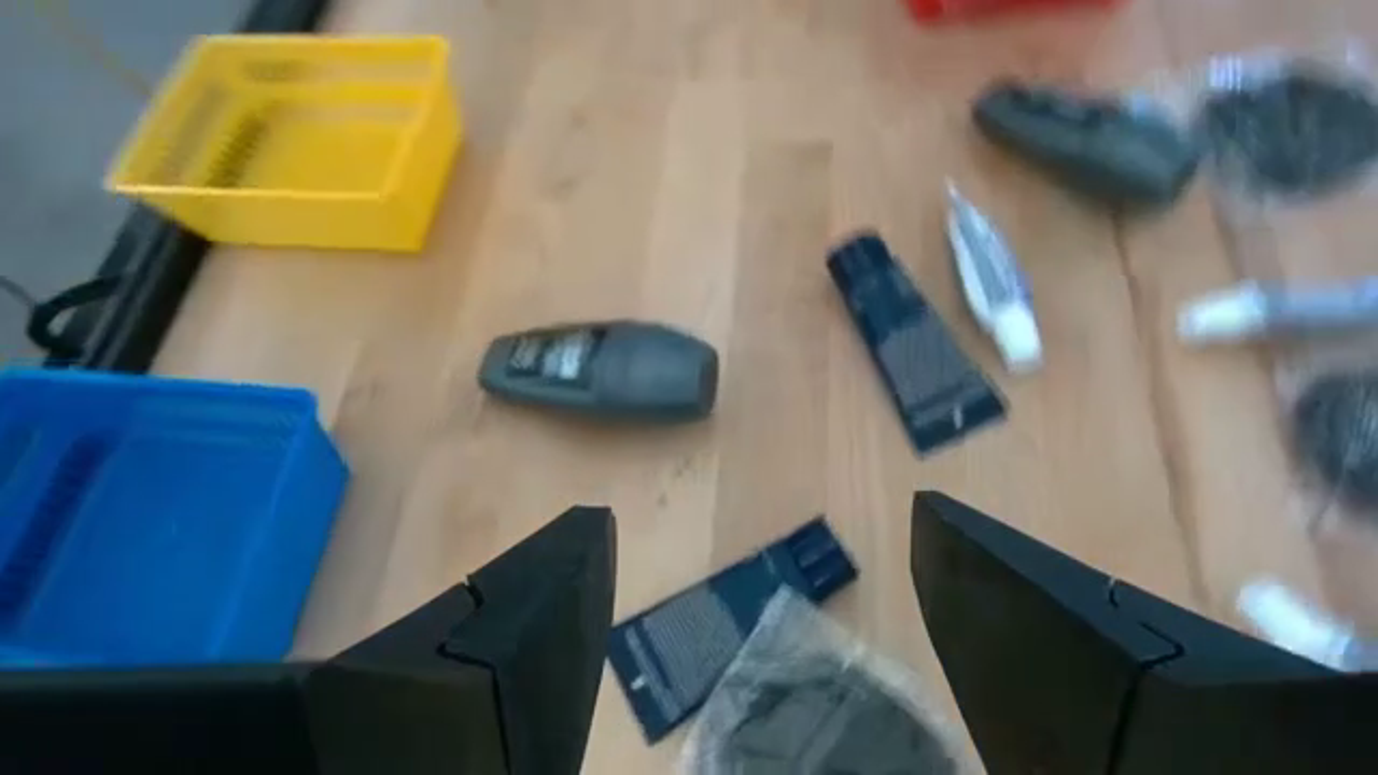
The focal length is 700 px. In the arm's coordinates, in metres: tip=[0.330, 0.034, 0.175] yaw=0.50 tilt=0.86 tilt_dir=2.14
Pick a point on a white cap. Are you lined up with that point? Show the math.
White cap: at (1221, 319)
Where the gripper would land, going straight down: (760, 668)
Gap right in the picture ≈ 0.206 m
Gap up in the picture ≈ 0.138 m
Picture right, in the arm's axes = (cos(yaw), sin(yaw)) = (cos(0.50), sin(0.50)) = (0.878, 0.479)
Picture up, in the arm's axes = (-sin(yaw), cos(yaw)) = (-0.479, 0.878)
Move = gap right × picture right + gap up × picture up = 0.206 × (0.878, 0.479) + 0.138 × (-0.479, 0.878) = (0.115, 0.220) m
Target = tip + move = (0.330, 0.034) + (0.115, 0.220) = (0.445, 0.254) m
Distance to move = √(0.115² + 0.220²) = 0.248 m
Lined up (within 0.02 m)? 0.248 ≥ 0.02, so no
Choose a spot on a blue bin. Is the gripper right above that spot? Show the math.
Blue bin: at (175, 476)
Where the gripper would land, going straight down: (760, 668)
Gap right in the picture ≈ -0.268 m
Gap up in the picture ≈ 0.086 m
Picture right, in the arm's axes = (cos(yaw), sin(yaw)) = (cos(0.50), sin(0.50)) = (0.878, 0.479)
Picture up, in the arm's axes = (-sin(yaw), cos(yaw)) = (-0.479, 0.878)
Move = gap right × picture right + gap up × picture up = -0.268 × (0.878, 0.479) + 0.086 × (-0.479, 0.878) = (-0.276, -0.053) m
Target = tip + move = (0.330, 0.034) + (-0.276, -0.053) = (0.054, -0.019) m
Distance to move = √((-0.276)² + (-0.053)²) = 0.281 m
Lined up (within 0.02 m)? 0.281 ≥ 0.02, so no
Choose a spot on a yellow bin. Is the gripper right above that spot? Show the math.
Yellow bin: at (293, 143)
Where the gripper would land, going straight down: (760, 668)
Gap right in the picture ≈ -0.270 m
Gap up in the picture ≈ 0.300 m
Picture right, in the arm's axes = (cos(yaw), sin(yaw)) = (cos(0.50), sin(0.50)) = (0.878, 0.479)
Picture up, in the arm's axes = (-sin(yaw), cos(yaw)) = (-0.479, 0.878)
Move = gap right × picture right + gap up × picture up = -0.270 × (0.878, 0.479) + 0.300 × (-0.479, 0.878) = (-0.381, 0.134) m
Target = tip + move = (0.330, 0.034) + (-0.381, 0.134) = (-0.051, 0.168) m
Distance to move = √((-0.381)² + 0.134²) = 0.404 m
Lined up (within 0.02 m)? 0.404 ≥ 0.02, so no
